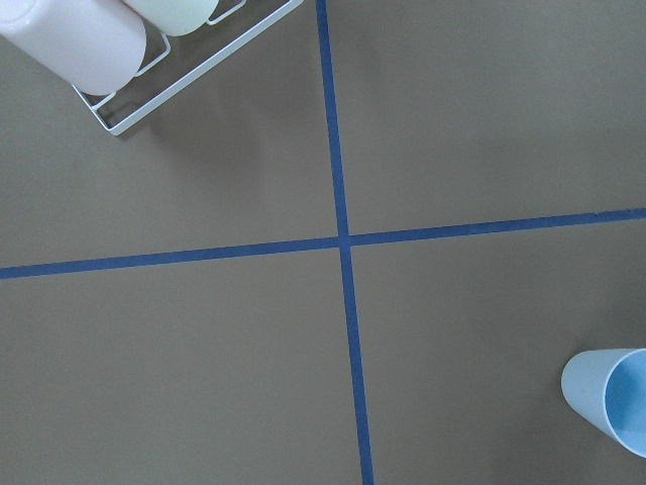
Q1. Give the range difference of the surface at x=478, y=323 relative to the surface at x=631, y=446. Round it. Spell it out.
A1. Eight centimetres

Q2. Depth to the surface at x=531, y=364, please. Round it. Spell it out.
A2. Forty-two centimetres

Q3. Camera-to-surface at x=34, y=354 range? Round it. Spell it out.
A3. Forty-two centimetres

